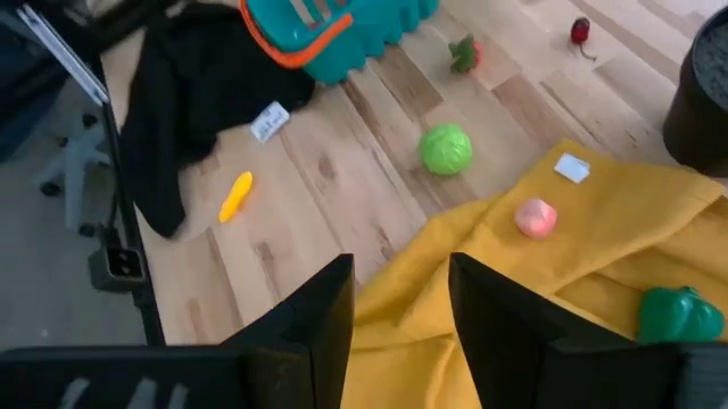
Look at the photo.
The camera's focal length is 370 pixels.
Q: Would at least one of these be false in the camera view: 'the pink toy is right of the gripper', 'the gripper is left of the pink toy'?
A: No
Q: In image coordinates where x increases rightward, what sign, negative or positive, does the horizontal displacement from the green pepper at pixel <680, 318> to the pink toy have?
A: Negative
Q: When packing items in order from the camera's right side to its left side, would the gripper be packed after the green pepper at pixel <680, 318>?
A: Yes
